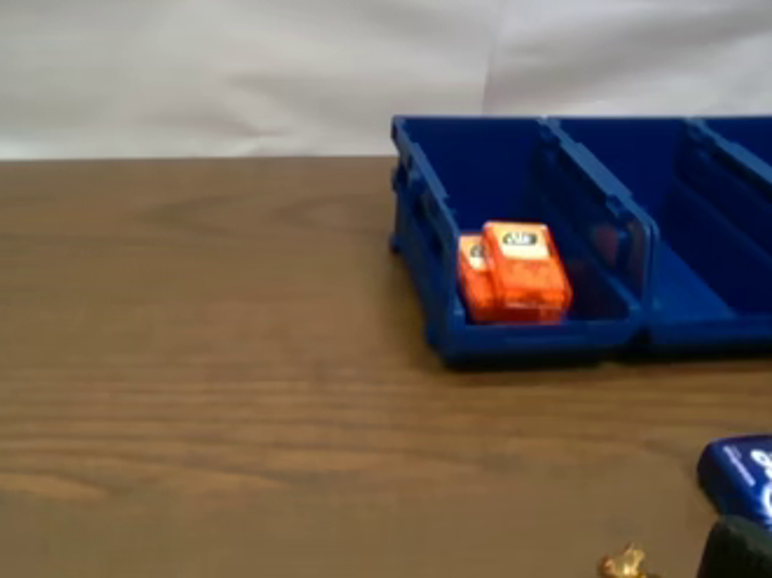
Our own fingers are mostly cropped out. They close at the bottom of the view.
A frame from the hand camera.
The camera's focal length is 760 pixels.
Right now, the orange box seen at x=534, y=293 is 12.1 inches from the gripper tips.
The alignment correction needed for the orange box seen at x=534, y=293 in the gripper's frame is 3.6 inches right and 4.0 inches down.
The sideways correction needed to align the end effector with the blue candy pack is 6.5 inches right.
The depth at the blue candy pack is 11.8 inches.
